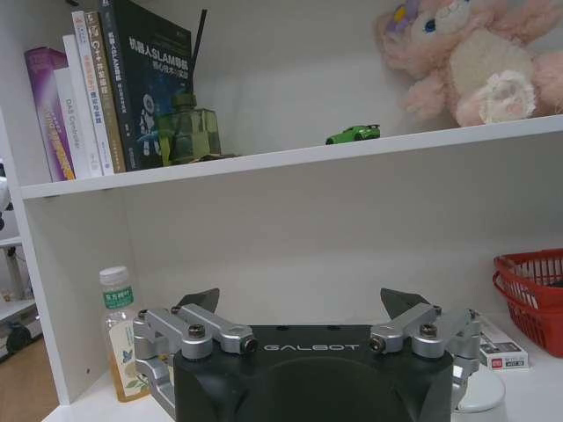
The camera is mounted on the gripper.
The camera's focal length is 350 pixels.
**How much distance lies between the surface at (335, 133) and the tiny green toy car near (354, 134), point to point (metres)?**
Roughly 0.179 metres in a straight line.

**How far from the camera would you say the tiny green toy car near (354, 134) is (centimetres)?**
It's 47.6 centimetres away.

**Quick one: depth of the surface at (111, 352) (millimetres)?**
518 millimetres, roughly.

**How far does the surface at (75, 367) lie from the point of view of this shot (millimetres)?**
Its depth is about 557 millimetres.

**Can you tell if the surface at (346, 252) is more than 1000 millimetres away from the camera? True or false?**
False.

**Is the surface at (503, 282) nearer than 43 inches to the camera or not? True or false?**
True.

